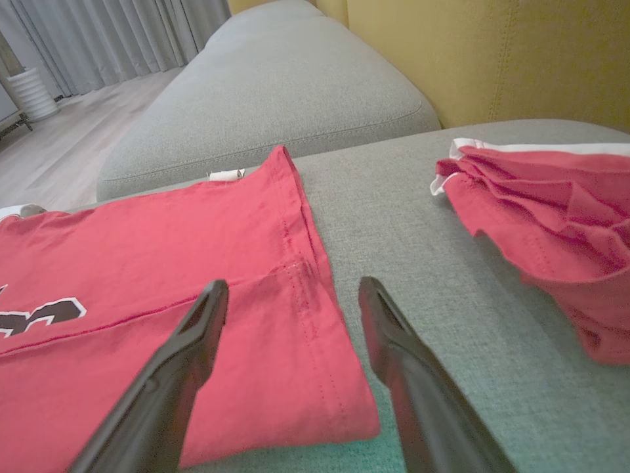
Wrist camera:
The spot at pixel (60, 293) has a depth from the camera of 0.189 metres.
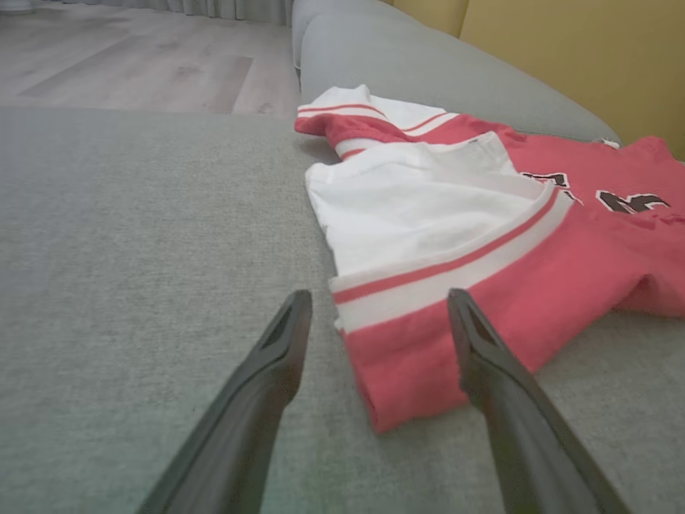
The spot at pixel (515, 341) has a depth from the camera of 0.122 metres.
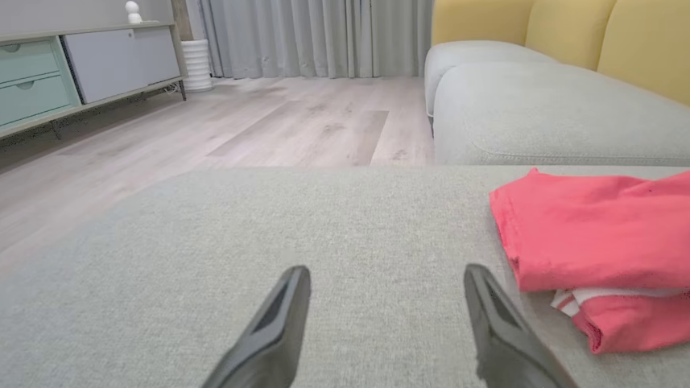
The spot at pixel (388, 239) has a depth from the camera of 0.299 metres.
